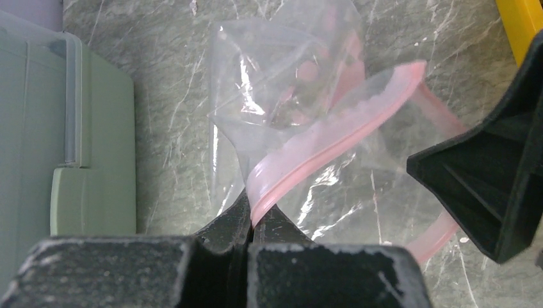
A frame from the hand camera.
1. distance from camera to the point at (63, 18)?
50.9 centimeters
2. Which is the more distant of the point at (265, 79) and the point at (241, 235)?
The point at (265, 79)
3. I want to know how far the point at (265, 79) is from the point at (63, 18).
42.6 centimeters
4. What distance separates the point at (292, 122) from the camera?
37.4 centimeters
